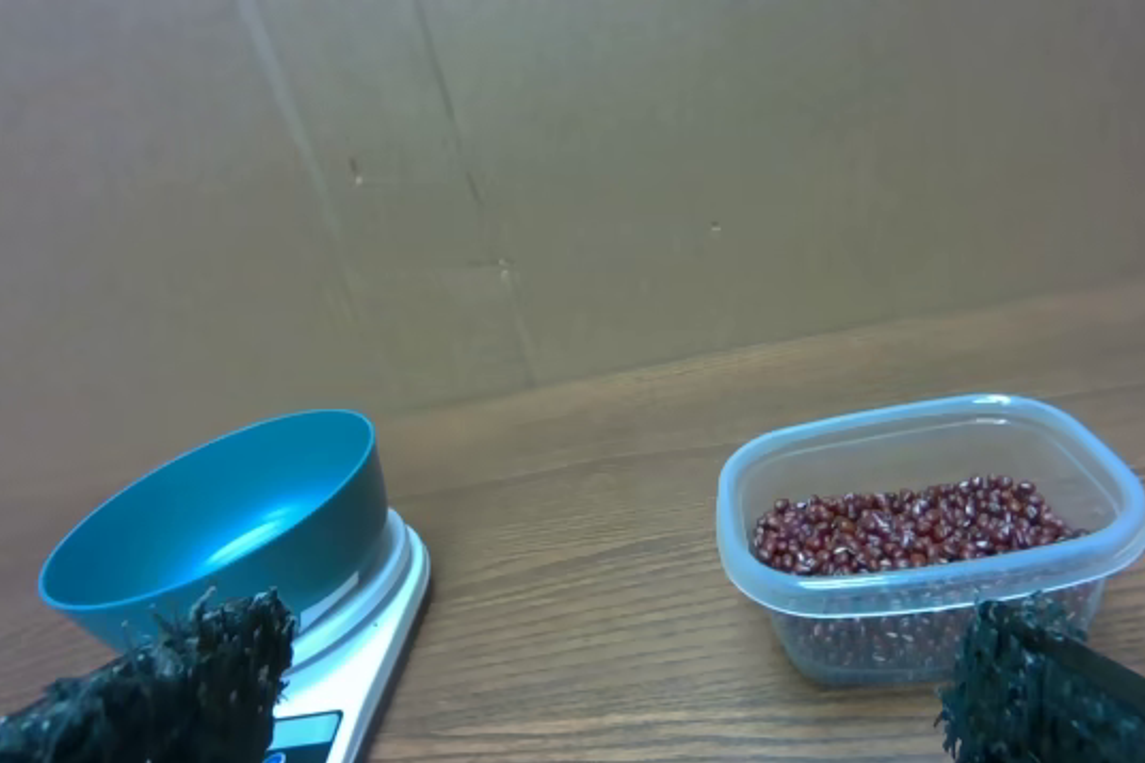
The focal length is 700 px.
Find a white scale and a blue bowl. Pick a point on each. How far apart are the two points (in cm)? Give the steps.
White scale: at (359, 625), depth ≈ 35.8 cm
Blue bowl: at (248, 518), depth ≈ 43.3 cm
Gap across the image ≈ 10.7 cm
Depth gap = 43.3 - 35.8 = 7.5 cm
Straight-line distance = √(gap across the image² + depth gap²) = √(10.7² + 7.5²) = 13.1 cm
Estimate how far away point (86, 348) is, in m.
0.682
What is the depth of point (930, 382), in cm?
49.1
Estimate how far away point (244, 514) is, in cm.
43.3
